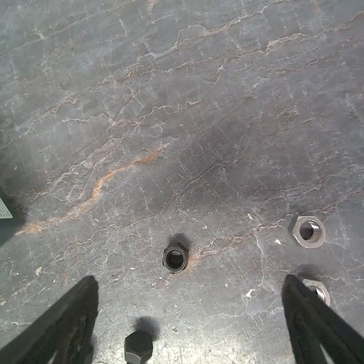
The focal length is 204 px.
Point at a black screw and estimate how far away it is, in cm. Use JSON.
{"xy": [138, 348], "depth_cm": 16.2}
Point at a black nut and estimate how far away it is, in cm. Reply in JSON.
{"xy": [175, 258], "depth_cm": 18.2}
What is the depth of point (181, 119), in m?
0.204
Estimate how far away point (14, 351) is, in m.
0.053
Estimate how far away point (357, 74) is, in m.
0.187
